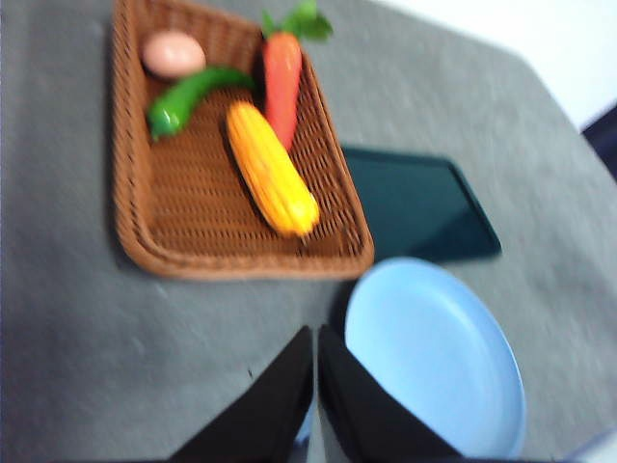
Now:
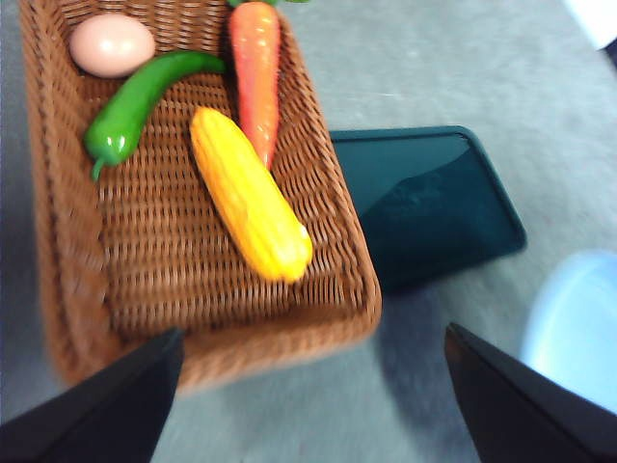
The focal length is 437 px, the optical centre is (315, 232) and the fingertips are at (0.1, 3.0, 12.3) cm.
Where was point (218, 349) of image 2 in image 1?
[242, 254]
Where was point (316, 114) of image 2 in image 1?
[326, 119]
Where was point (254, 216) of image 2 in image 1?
[274, 177]
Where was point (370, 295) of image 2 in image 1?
[365, 247]
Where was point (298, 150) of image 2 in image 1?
[310, 143]
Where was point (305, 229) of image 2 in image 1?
[313, 197]
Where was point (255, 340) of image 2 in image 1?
[271, 255]
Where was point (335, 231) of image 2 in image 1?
[337, 202]
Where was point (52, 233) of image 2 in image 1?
[128, 159]
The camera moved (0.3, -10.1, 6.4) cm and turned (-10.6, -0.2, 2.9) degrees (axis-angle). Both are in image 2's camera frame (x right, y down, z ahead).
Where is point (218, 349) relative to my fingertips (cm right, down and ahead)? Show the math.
Match in image 1: (242, 254)
Lens distortion: small
Corrected for the turn = (242, 254) rotated by (10.6, 0.2, -2.9) degrees = (242, 176)
Parallax in y = 176 - 349 = -173 px
Pixels from centre = 176 - 232 = -56 px
Depth = (focal length × move down - pixels from centre × move ahead) / parallax = (437 × (-10.1) - (-56) × 6.4) / (-173) = (-4413.7 - (-358.4)) / (-173) = -4055.3 / (-173) = 23.4 cm
Right of the camera = (x - centre x) × depth / focal length = (218 - 315) × 23.4 / 437 = -5.2 cm
Down from the camera = (y - centre y) × depth / focal length = (349 - 232) × 23.4 / 437 = 6.3 cm
From the fingertips = (right, down, depth) - fingertips = (-5.2, 6.3, 23.4) - (0.1, 3.0, 12.3) = (-5.3, 3.3, 11.1) cm
Between the fingers? no
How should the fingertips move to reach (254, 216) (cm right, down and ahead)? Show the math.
Match in image 1: (274, 177)
Lens distortion: small
Corrected for the turn = (274, 177) rotated by (10.6, 0.2, -2.9) degrees = (269, 94)
Parallax in y = 94 - 216 = -122 px
Pixels from centre = 94 - 232 = -138 px
Depth = (focal length × move down - pixels from centre × move ahead) / parallax = (437 × (-10.1) - (-138) × 6.4) / (-122) = (-4413.7 - (-883.2)) / (-122) = -3530.5 / (-122) = 28.9 cm
Right of the camera = (x - centre x) × depth / focal length = (254 - 315) × 28.9 / 437 = -4.0 cm
Down from the camera = (y - centre y) × depth / focal length = (216 - 232) × 28.9 / 437 = -1.1 cm
From the fingertips = (right, down, depth) - fingertips = (-4.0, -1.1, 28.9) - (0.1, 3.0, 12.3) = (-4.1, -4.1, 16.6) cm
Between the fingers? no
